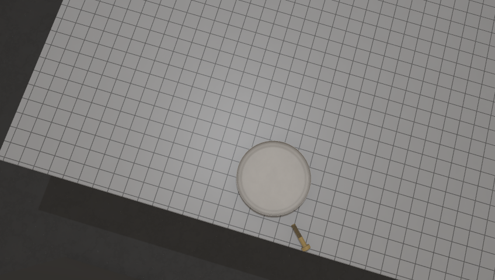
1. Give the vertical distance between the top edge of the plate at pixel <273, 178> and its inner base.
roughly 1.4 centimeters
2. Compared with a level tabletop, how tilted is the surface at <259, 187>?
roughly 0°
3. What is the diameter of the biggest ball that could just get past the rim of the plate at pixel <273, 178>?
roughly 19.5 centimeters
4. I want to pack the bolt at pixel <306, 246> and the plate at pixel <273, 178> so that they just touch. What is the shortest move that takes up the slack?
roughly 3.1 centimeters
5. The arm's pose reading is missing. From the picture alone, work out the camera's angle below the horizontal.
roughly 80°
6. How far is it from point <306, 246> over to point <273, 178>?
roughly 19.1 centimeters
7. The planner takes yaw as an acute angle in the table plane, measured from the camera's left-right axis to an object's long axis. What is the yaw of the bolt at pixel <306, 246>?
roughly 61°
